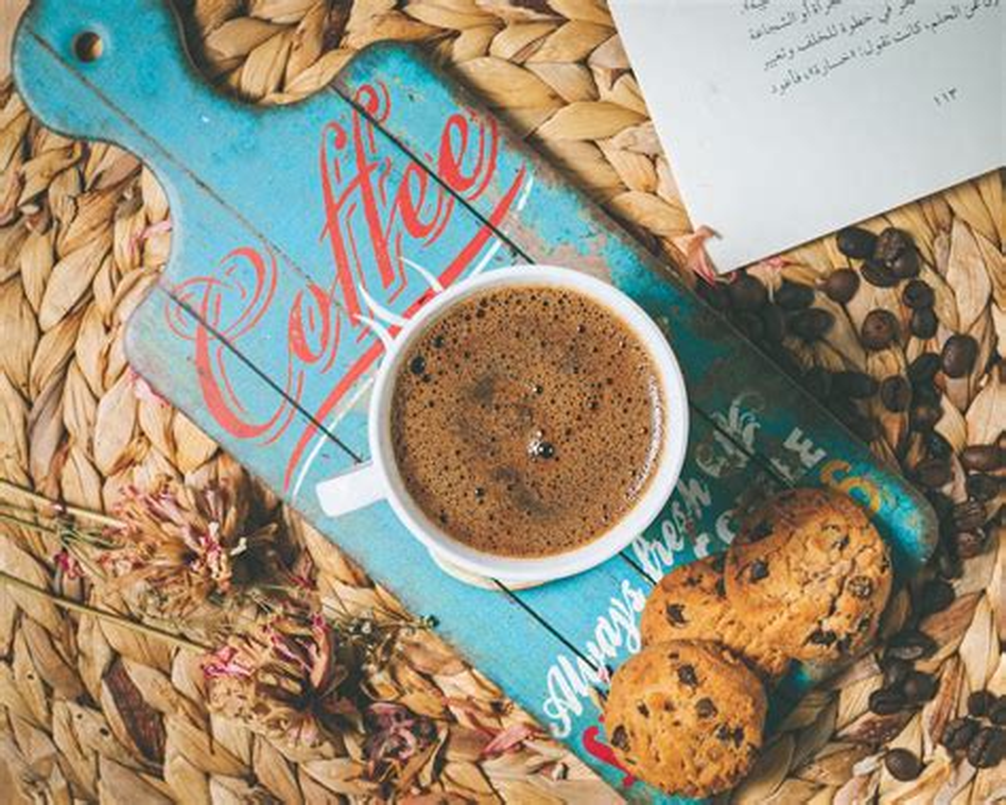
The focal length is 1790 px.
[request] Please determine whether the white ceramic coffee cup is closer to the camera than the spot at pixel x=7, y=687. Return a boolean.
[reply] true
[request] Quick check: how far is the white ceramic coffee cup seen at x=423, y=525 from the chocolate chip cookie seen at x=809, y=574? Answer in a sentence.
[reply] I'd say 10.4 cm.
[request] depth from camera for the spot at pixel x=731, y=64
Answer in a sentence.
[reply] It's roughly 51.8 cm from the lens.
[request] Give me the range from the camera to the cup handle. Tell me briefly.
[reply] Roughly 48.5 cm from the viewpoint.
